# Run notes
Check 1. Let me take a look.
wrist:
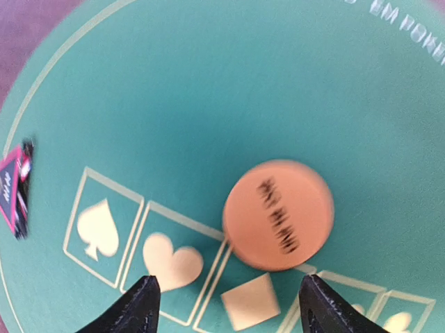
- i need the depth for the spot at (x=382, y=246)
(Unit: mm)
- 97 millimeters
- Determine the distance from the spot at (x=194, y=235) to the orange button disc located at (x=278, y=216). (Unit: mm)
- 40 millimeters
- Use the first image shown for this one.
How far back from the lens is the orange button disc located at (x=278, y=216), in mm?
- 102 millimeters
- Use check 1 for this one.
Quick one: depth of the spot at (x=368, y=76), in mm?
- 106 millimeters
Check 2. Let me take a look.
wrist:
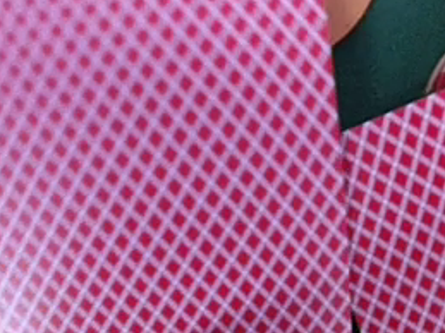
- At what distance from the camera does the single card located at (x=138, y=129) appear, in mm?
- 90 millimeters
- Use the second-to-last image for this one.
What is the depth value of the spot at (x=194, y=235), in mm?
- 108 millimeters
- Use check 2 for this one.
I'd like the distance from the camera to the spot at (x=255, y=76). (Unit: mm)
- 89 millimeters
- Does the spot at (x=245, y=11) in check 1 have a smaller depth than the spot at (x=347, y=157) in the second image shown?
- no
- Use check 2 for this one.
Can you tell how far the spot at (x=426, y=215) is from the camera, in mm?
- 91 millimeters
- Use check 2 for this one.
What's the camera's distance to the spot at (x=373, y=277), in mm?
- 94 millimeters
